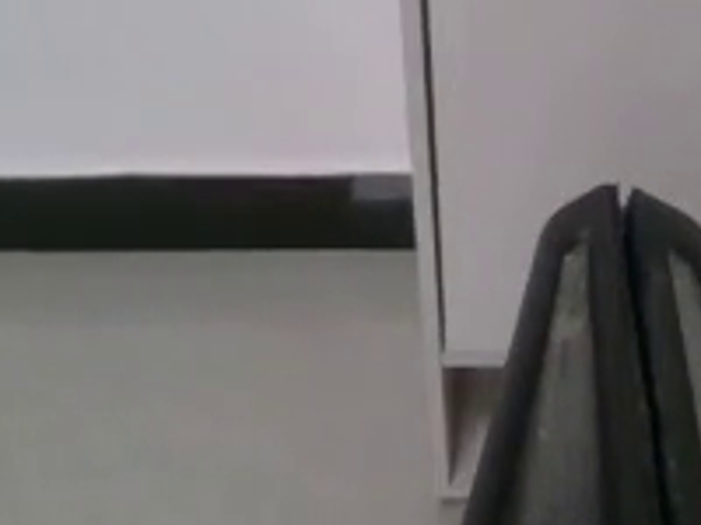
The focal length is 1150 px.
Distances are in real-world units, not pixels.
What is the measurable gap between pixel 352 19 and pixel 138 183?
18.1 cm

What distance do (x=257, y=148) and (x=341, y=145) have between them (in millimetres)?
53

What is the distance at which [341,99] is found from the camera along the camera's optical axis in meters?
0.712

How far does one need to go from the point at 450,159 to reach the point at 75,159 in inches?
13.79

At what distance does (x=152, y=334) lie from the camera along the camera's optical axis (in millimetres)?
740

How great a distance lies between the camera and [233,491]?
2.147 feet

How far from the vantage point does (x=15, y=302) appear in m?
0.768

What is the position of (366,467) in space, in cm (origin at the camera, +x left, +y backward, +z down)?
(-1.1, -65.8, 11.8)

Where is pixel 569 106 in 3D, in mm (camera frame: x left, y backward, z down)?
(-88, -452, -63)

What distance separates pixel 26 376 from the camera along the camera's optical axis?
2.375ft

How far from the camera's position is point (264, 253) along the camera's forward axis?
780 mm

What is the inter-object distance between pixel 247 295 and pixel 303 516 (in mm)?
170

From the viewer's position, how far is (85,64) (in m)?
0.711

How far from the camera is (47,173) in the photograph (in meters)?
0.760

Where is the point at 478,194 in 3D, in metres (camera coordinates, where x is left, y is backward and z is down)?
(-0.055, -0.484, -0.029)

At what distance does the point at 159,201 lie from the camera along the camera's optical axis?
0.761 metres
